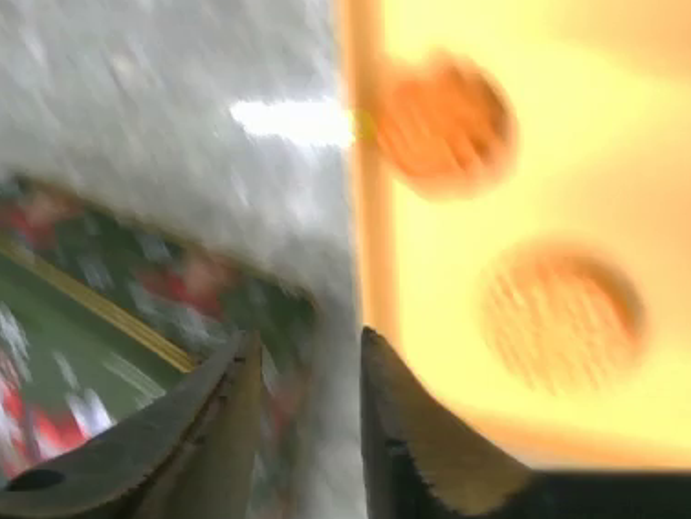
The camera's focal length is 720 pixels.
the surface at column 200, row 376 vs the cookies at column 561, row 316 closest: the surface at column 200, row 376
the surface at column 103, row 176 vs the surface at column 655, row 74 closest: the surface at column 655, row 74
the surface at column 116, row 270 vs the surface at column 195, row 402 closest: the surface at column 195, row 402
